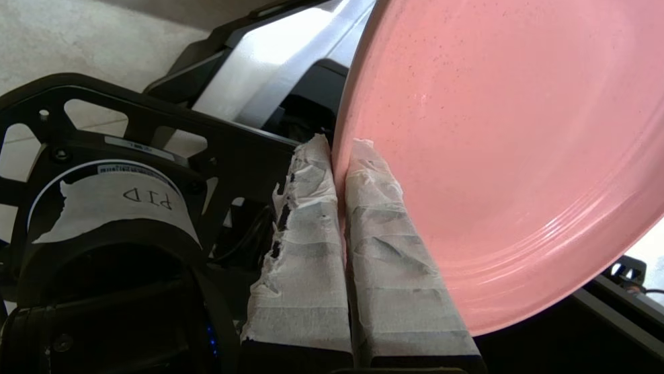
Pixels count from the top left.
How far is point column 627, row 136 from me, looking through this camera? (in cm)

It's 20.4 cm away.

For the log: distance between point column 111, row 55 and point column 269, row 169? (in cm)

Approximately 48.5 cm.

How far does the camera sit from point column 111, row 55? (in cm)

Its depth is about 63.5 cm.

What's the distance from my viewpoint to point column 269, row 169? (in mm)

297 mm or so.

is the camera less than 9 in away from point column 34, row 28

Nope.

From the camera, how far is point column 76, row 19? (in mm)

That's 595 mm.

